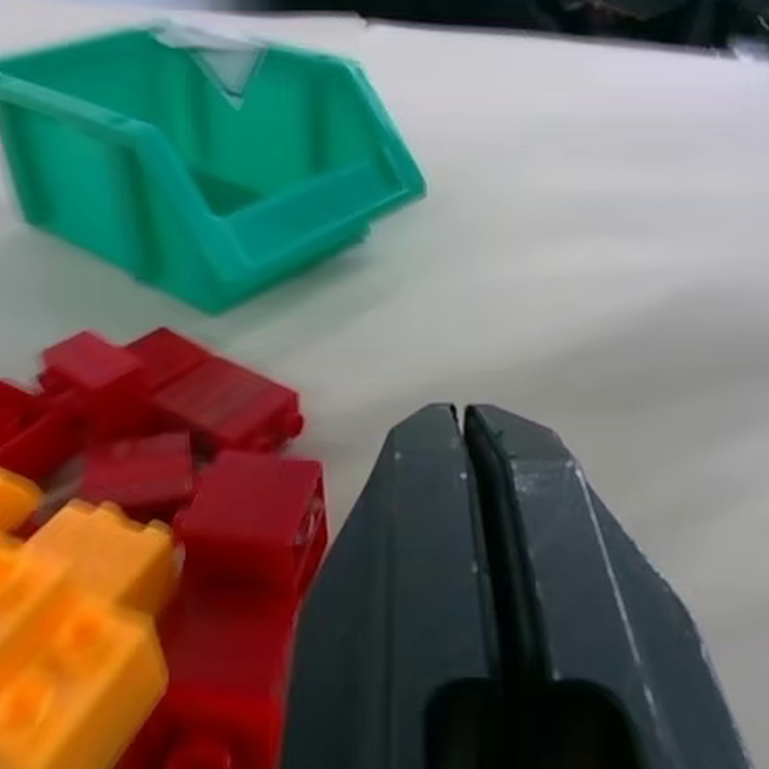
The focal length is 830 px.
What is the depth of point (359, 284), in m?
0.336
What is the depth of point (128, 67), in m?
0.369
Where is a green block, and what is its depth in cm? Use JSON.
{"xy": [186, 128], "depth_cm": 39.8}
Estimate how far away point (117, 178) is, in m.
0.301
